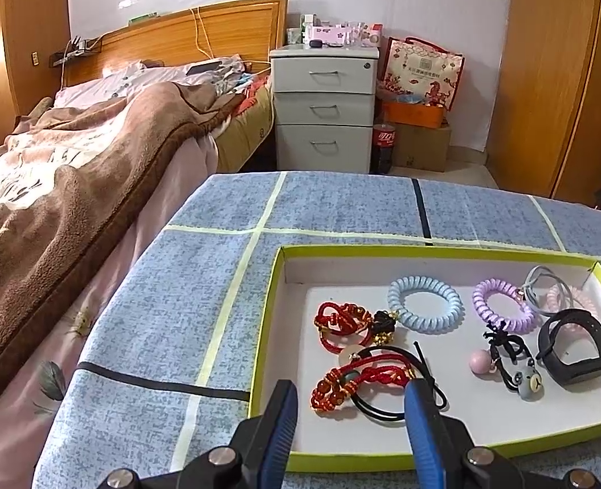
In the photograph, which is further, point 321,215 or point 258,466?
point 321,215

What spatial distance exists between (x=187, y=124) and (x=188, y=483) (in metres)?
0.817

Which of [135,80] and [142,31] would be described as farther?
[142,31]

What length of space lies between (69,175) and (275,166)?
3.182 feet

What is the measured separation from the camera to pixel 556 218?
334 millimetres

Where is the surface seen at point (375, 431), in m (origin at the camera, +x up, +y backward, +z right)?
(-0.100, -0.166, 0.039)

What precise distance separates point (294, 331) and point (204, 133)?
822 millimetres

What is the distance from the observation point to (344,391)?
17.3 centimetres

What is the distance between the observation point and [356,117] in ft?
4.218

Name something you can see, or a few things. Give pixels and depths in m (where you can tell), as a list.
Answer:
- red knotted bracelet (355, 383)
- purple coil (503, 297): 0.240 m
- bed (13, 226)
- blue coil (426, 304): 0.240 m
- shallow tray (264, 357): 0.184 m
- black tie (400, 391)

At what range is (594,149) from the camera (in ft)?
2.561

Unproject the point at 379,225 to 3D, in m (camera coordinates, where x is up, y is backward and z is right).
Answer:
(0.018, -0.325, 0.074)

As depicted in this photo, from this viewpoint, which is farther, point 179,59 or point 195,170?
point 179,59

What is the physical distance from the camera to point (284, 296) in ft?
0.823

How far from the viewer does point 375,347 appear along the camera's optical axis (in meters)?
0.199

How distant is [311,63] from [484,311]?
1.186 m

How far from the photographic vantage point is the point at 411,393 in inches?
3.92

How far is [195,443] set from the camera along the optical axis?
0.165 metres
